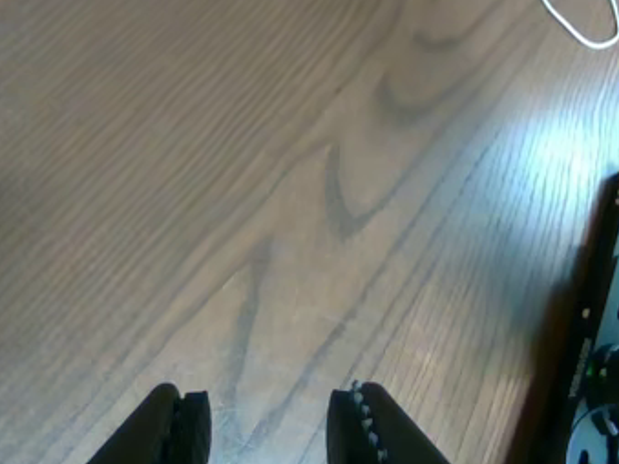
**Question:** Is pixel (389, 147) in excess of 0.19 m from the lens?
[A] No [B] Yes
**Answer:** [B]

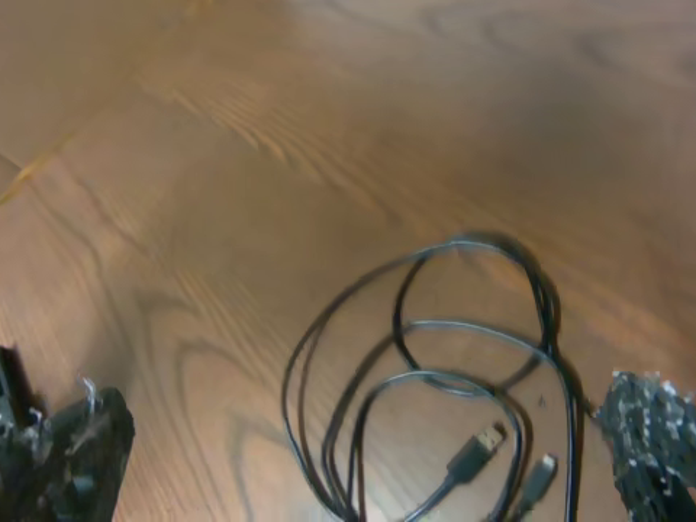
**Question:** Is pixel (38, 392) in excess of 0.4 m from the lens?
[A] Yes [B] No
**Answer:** [A]

